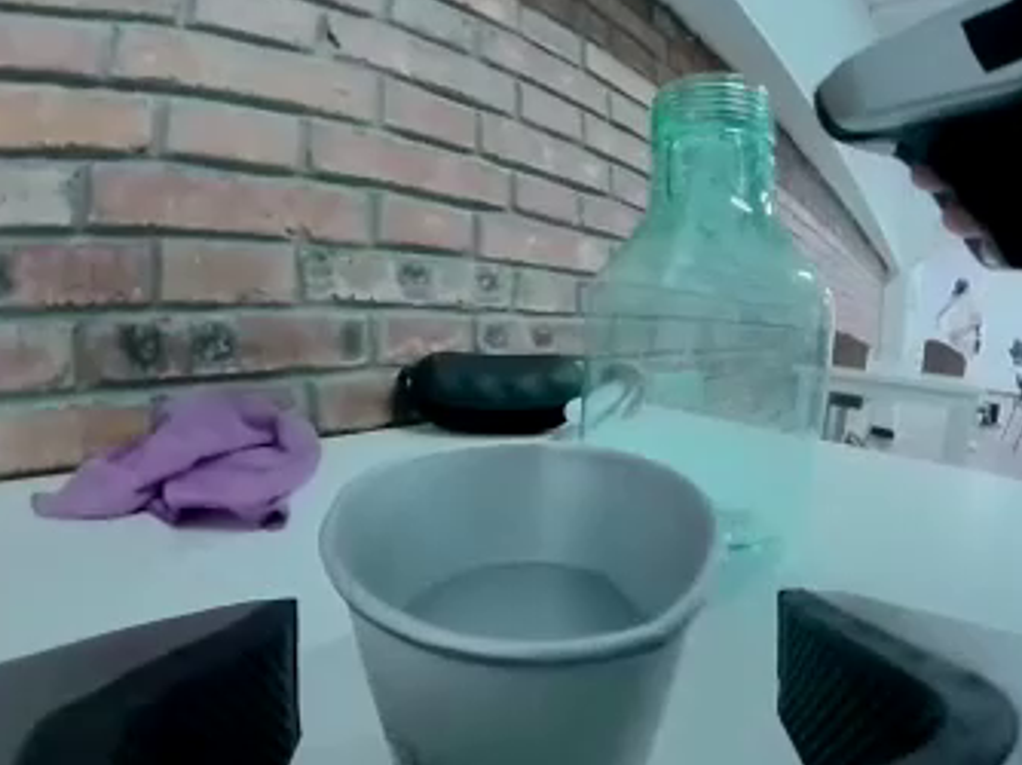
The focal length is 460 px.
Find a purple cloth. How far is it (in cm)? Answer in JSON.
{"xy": [218, 460], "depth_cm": 25.8}
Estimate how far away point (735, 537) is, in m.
0.20
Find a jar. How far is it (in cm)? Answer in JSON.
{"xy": [708, 322], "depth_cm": 18.9}
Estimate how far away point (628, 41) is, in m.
0.64
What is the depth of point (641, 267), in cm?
20.2
